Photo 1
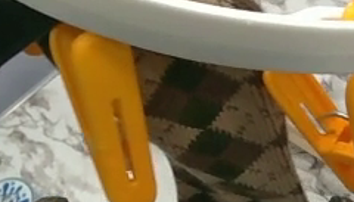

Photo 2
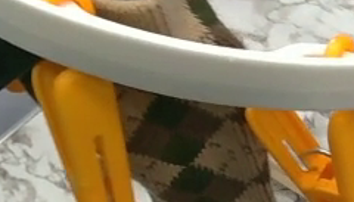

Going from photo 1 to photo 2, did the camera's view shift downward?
No

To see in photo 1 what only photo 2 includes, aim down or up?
Up

